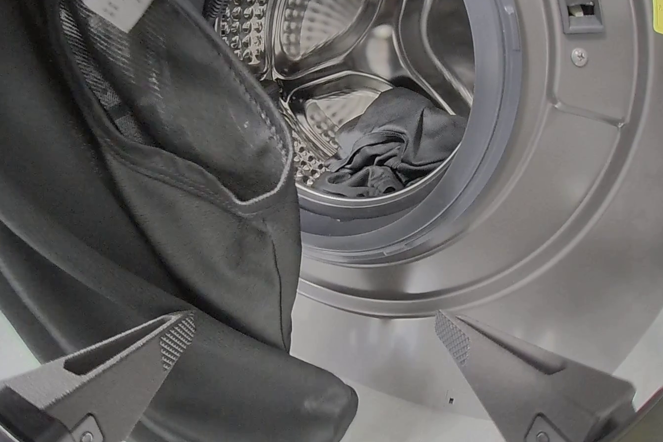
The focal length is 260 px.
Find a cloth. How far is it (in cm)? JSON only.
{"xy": [402, 138], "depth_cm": 28.0}
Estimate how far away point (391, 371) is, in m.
0.280
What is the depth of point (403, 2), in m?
0.326
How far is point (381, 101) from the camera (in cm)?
33.5
